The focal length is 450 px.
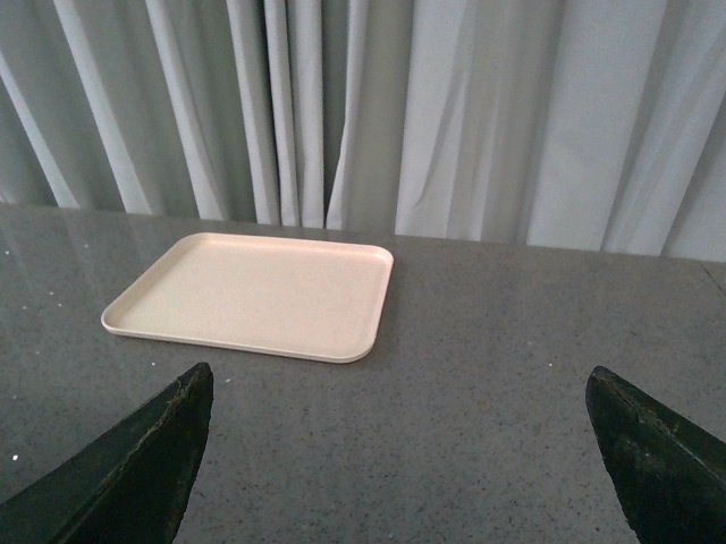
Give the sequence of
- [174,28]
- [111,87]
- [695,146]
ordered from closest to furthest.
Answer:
1. [695,146]
2. [174,28]
3. [111,87]

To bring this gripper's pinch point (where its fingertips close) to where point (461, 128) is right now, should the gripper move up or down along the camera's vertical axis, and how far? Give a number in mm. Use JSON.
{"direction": "up", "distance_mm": 206}

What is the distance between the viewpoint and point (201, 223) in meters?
0.719

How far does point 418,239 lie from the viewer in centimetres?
66.8

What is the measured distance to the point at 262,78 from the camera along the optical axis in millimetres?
595

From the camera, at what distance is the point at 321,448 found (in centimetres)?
36.5

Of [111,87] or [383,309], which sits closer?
[383,309]

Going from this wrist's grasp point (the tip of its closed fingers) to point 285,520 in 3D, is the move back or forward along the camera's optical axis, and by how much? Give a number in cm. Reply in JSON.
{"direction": "forward", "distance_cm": 21.5}

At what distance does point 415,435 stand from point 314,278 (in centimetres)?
26.4

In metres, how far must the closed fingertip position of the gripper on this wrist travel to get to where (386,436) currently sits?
0.295

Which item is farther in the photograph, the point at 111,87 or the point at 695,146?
the point at 111,87

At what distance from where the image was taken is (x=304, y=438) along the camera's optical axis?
37.3 centimetres

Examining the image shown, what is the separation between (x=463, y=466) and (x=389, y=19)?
0.489 meters

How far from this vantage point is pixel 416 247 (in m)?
0.647

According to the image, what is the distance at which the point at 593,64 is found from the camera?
49.7 cm

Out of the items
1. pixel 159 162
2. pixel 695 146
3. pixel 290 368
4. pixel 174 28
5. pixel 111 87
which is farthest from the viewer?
pixel 159 162

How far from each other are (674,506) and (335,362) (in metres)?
0.381

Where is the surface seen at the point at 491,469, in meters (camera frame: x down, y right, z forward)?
(0.149, 0.099, 0.348)

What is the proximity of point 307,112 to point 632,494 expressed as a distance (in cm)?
58.1

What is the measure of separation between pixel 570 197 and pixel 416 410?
37.1 centimetres

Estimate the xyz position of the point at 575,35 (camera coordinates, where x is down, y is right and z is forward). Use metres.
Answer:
(-0.268, 0.235, 0.495)

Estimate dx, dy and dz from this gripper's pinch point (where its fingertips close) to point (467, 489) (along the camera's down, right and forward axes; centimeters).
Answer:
(13.6, 7.0, 23.5)

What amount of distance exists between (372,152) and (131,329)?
38.2cm

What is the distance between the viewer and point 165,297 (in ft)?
1.781

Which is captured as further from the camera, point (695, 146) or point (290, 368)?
point (695, 146)

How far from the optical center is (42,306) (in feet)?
1.740

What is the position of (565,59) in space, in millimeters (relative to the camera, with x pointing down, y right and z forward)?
(-250, 231, 512)
